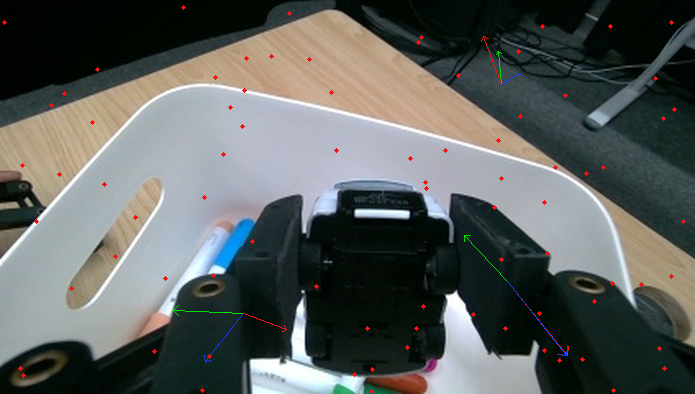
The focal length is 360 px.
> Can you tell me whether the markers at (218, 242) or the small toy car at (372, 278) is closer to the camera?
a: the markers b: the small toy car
b
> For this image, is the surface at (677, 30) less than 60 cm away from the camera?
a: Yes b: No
b
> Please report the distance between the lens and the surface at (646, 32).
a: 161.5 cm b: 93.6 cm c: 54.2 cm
a
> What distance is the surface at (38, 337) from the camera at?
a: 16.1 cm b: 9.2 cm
a
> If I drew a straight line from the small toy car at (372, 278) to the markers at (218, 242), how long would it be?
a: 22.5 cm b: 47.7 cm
a
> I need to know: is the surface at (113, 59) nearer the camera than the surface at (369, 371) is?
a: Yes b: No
b
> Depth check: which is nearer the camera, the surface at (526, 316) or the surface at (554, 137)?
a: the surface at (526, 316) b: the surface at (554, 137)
a
